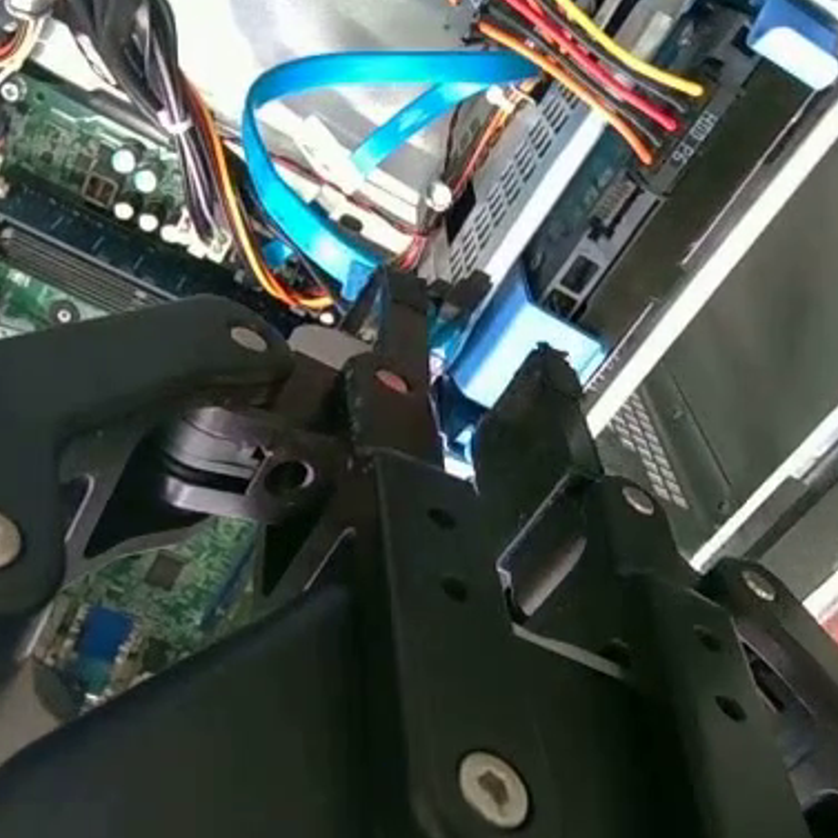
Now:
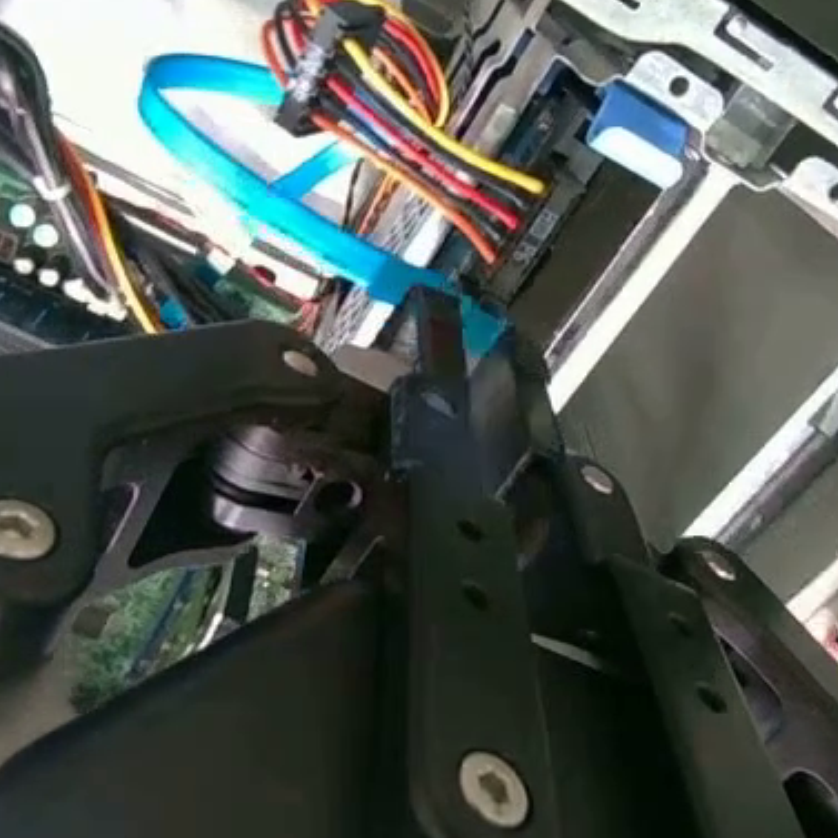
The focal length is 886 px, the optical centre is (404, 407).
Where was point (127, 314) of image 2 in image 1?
[229, 255]
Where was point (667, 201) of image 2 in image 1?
[813, 107]
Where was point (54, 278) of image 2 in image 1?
[152, 223]
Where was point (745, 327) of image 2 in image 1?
out of view
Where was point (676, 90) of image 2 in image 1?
out of view
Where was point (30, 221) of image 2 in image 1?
[130, 166]
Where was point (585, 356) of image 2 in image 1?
[724, 260]
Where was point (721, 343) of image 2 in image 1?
[817, 274]
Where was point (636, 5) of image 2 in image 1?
out of view
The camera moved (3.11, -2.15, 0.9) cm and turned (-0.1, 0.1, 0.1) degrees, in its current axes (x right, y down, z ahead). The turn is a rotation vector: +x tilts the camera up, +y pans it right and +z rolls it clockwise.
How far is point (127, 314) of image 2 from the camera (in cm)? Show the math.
Match in image 1: (229, 255)
Lens distortion: small
Without the rotation = (229, 255) rotated by (0.1, -0.1, -0.1) degrees = (227, 254)
Disparity in x = 227 - 127 = 100 px
Pixels from centre = 227 - 404 = -177 px
Depth = (focal length × move right - pixels from centre × move ahead) / disparity = (886 × 3.11 - (-177) × 0.9) / 100 = (2755.46 - (-159.3)) / 100 = 2914.76 / 100 = 29.1 cm
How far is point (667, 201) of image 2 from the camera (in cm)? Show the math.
Match in image 1: (813, 107)
Lens distortion: small
Without the rotation = (813, 107) rotated by (0.1, -0.1, -0.1) degrees = (811, 105)
Disparity in x = 811 - 667 = 144 px
Pixels from centre = 811 - 404 = 407 px
Depth = (focal length × move right - pixels from centre × move ahead) / disparity = (886 × 3.11 - 407 × 0.9) / 144 = (2755.46 - 366.3) / 144 = 2389.16 / 144 = 16.6 cm
